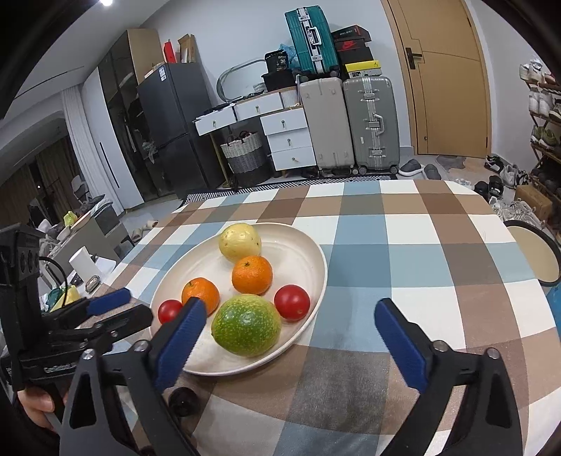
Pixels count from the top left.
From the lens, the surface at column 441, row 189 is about 1.0ft away.
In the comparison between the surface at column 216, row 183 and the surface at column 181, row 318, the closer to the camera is the surface at column 181, row 318.
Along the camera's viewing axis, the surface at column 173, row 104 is 5.0ft out.
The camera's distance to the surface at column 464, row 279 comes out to 0.5ft.
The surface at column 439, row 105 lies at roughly 4.6ft from the camera.
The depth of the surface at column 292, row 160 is 5.6ft.
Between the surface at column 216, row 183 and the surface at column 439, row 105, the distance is 8.0ft.
